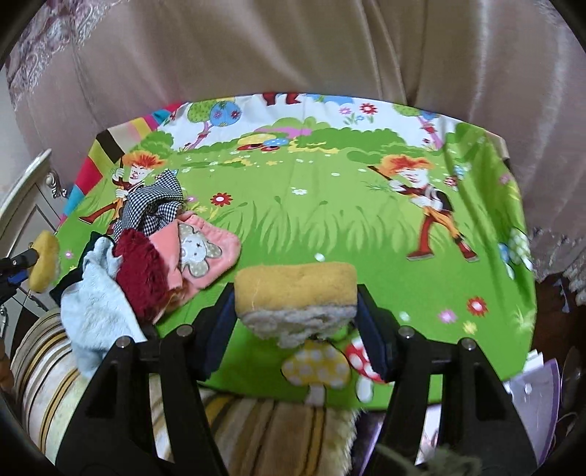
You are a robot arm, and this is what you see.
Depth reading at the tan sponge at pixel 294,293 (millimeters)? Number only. 105
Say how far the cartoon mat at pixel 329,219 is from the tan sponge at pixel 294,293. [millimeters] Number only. 211
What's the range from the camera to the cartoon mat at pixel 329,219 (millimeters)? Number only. 306
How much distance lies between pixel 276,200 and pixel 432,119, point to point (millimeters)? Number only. 472
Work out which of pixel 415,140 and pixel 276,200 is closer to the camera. pixel 276,200
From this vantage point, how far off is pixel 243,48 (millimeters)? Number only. 405
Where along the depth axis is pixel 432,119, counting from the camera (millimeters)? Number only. 464
